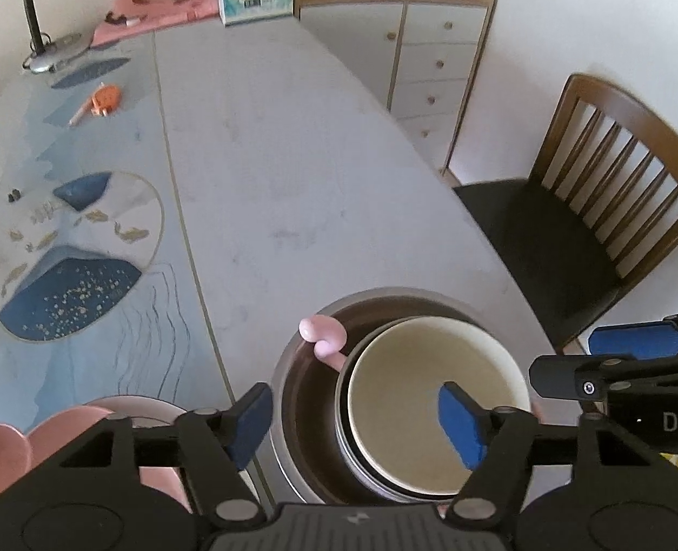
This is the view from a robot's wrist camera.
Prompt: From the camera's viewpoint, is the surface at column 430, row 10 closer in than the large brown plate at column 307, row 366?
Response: no

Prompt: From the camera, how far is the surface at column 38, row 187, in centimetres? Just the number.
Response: 45.8

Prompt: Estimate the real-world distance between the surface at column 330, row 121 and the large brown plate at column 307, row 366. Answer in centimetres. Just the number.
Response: 37.8

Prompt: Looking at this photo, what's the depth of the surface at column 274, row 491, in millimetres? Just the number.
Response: 273

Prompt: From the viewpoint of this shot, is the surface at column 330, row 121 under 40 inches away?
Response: yes

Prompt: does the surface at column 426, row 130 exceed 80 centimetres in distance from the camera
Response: yes

